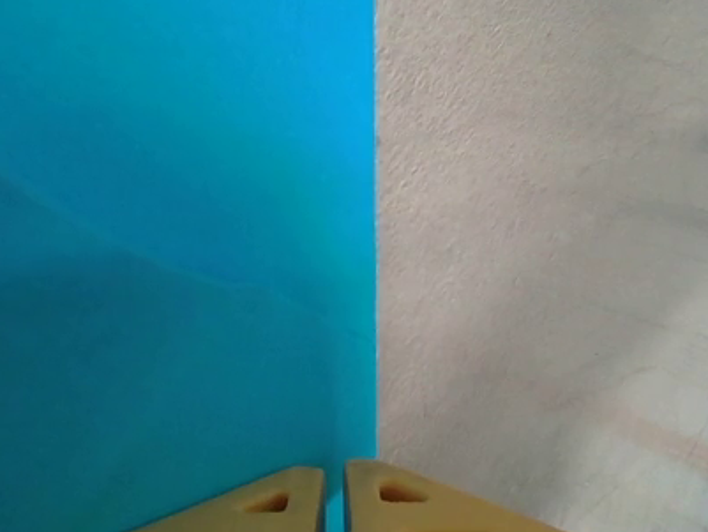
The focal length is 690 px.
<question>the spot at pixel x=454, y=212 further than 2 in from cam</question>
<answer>Yep</answer>
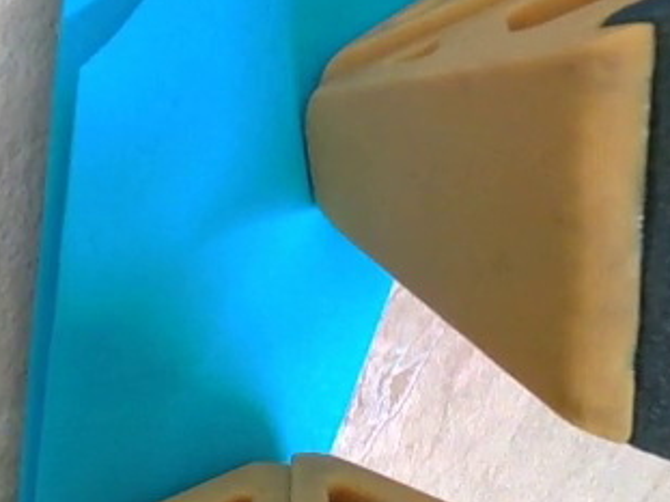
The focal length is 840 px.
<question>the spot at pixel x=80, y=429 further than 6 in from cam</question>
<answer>Nope</answer>
